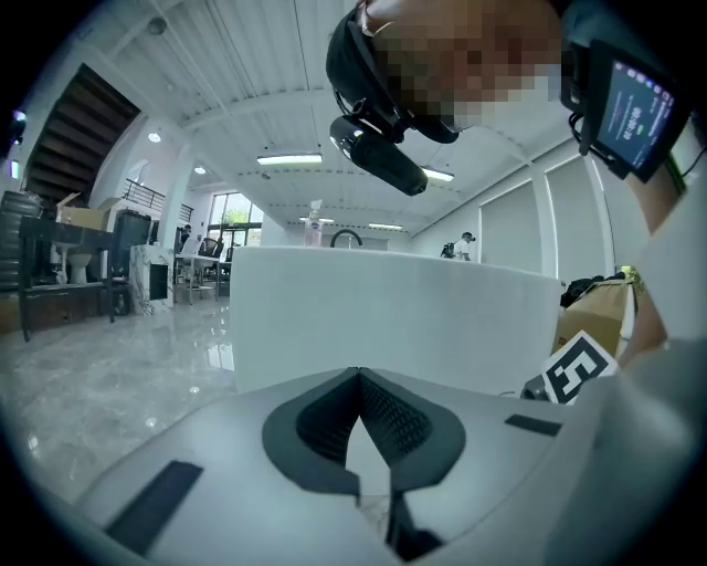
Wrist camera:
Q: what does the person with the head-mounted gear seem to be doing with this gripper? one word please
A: recording
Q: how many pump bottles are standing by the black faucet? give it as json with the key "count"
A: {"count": 1}
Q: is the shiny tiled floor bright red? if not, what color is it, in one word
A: gray
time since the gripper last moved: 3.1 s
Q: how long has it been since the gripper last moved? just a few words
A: 3.1 seconds
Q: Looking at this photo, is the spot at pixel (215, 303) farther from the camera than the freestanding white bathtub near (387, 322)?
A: Yes.
